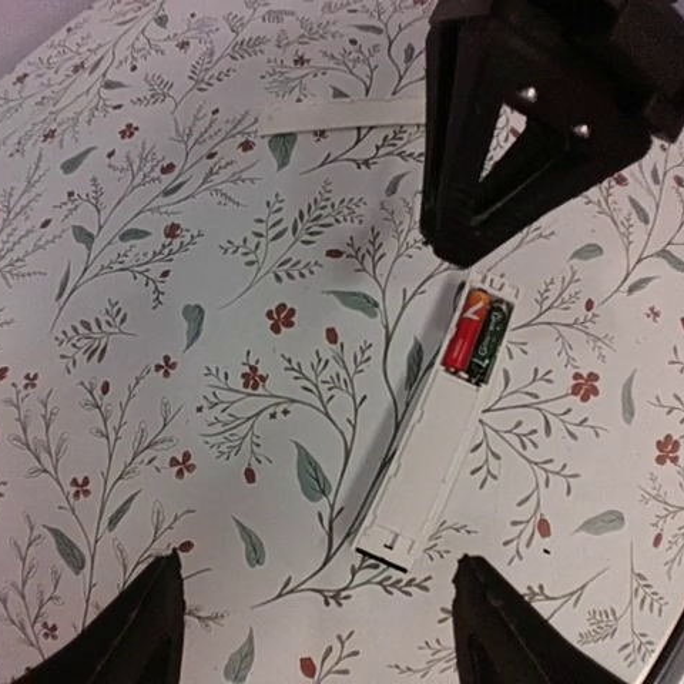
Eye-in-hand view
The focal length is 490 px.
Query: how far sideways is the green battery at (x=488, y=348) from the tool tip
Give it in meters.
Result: For the green battery at (x=488, y=348): 0.080 meters to the right.
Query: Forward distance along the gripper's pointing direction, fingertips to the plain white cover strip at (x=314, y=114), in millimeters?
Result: 283 millimeters from the fingertips.
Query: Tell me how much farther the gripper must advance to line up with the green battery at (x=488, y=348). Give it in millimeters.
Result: 135 millimeters along the approach axis.
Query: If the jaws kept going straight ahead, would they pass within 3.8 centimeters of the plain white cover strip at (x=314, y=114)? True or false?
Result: false
